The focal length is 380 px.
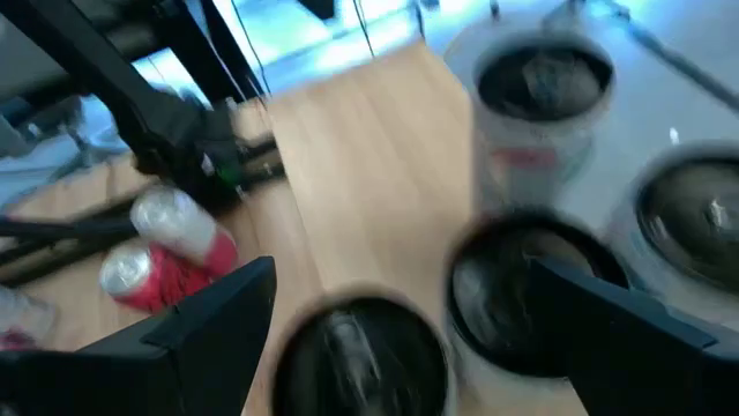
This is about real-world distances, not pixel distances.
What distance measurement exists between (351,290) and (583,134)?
7.82 inches

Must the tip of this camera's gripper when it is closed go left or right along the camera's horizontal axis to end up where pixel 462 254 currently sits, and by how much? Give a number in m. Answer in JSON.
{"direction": "right", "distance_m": 0.018}

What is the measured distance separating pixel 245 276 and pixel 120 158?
704 mm

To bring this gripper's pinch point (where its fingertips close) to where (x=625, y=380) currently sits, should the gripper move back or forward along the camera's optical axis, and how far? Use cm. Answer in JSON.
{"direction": "back", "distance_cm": 3.6}

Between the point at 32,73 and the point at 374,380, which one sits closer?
the point at 374,380

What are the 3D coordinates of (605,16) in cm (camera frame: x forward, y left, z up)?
(181.9, -112.6, 93.8)

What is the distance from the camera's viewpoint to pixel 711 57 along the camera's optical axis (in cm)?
157.0

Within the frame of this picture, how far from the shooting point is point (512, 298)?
0.11 metres

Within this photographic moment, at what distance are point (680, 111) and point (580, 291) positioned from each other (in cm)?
184.0

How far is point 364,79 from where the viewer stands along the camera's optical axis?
16.21 inches

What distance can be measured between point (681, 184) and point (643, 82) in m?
1.85

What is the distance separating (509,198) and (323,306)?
110 millimetres

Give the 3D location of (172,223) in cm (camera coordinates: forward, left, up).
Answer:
(39.9, 22.0, -1.8)

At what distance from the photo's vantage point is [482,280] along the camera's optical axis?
0.388 feet

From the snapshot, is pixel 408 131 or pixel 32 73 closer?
pixel 408 131

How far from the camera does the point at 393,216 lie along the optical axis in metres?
0.31

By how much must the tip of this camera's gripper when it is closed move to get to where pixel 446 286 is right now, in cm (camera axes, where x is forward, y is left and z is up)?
(1.0, -1.2, -0.7)

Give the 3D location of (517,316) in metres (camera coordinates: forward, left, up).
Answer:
(0.110, -0.042, -0.032)

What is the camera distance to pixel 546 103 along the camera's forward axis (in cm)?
14.9

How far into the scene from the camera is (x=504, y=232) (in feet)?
0.41

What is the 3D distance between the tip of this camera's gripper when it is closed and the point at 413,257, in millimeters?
184

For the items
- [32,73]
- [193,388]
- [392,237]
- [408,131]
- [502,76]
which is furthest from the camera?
[32,73]

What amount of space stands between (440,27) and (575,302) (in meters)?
2.15

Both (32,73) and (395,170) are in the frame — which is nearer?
(395,170)

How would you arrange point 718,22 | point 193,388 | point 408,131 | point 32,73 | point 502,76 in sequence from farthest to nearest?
point 718,22
point 32,73
point 408,131
point 502,76
point 193,388

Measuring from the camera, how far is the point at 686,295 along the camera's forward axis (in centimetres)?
10.7

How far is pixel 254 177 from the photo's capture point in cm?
55.0
